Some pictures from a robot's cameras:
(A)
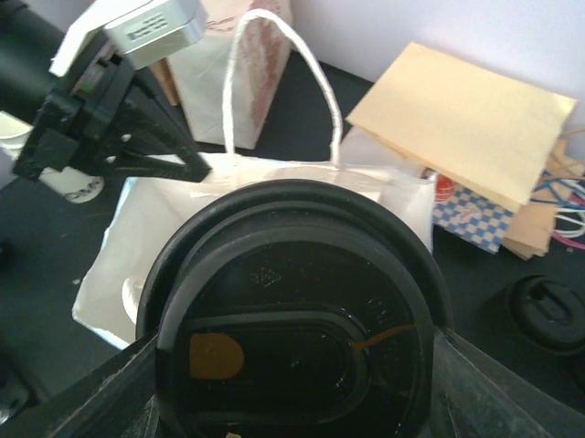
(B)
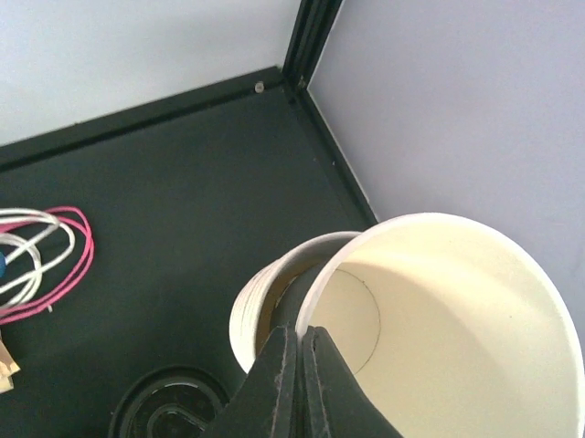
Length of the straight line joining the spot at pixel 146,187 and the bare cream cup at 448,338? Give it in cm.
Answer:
32.7cm.
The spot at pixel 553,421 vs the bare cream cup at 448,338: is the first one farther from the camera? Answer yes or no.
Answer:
No.
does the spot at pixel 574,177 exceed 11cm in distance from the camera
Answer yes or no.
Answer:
Yes.
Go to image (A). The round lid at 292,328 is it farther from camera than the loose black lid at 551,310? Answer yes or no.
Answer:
No.
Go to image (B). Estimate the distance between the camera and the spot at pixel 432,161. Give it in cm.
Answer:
33.6cm.
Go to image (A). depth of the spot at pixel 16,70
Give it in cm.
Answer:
17.8cm.
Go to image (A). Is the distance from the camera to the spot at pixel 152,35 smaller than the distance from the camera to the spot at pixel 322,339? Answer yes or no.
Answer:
No.
